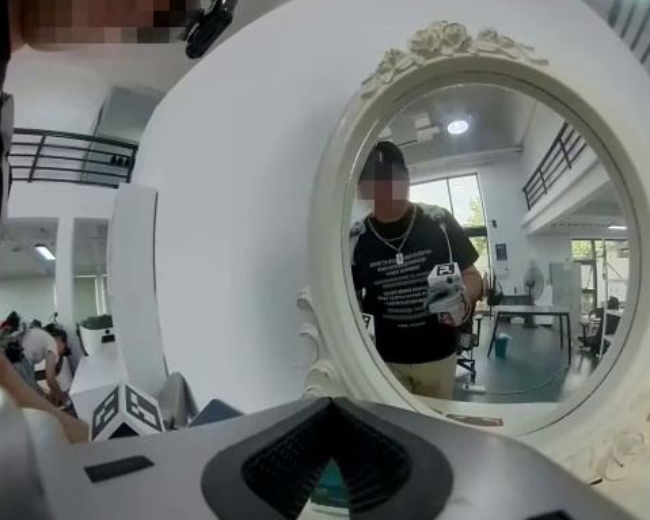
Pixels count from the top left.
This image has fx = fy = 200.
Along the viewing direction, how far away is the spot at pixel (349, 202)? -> 0.340 meters
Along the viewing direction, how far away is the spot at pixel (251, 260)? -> 0.481 meters
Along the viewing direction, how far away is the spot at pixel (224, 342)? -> 0.556 meters
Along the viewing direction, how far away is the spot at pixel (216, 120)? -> 0.691 meters
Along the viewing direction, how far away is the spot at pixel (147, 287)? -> 1.008 meters
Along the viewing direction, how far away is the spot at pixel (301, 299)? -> 0.345 meters
